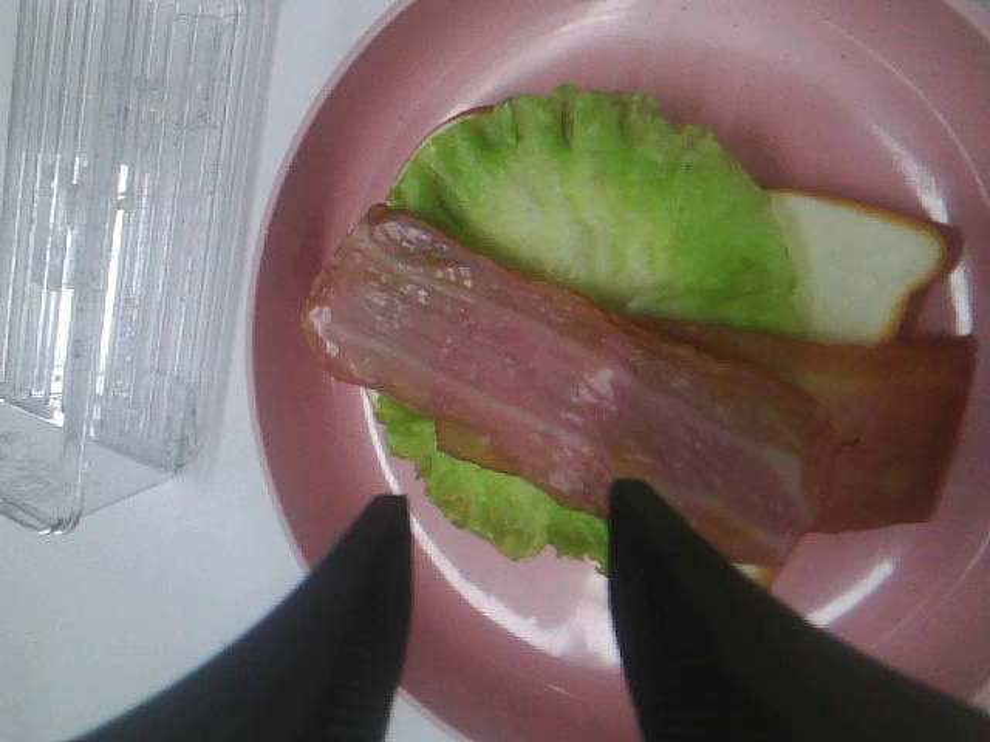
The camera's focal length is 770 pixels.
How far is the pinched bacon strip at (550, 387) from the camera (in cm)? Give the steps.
Real size ≈ 13.4 cm
Endpoints: (314, 283), (817, 505)
Size in the image = sqrt((817 - 314)^2 + (505 - 283)^2) = 550 px
Distance from the camera = focal length * real size / size in the image = 770 * 13.4 / 550 = 18.8 cm
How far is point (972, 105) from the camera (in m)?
0.16
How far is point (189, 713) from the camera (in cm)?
6.6
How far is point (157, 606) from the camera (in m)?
0.29
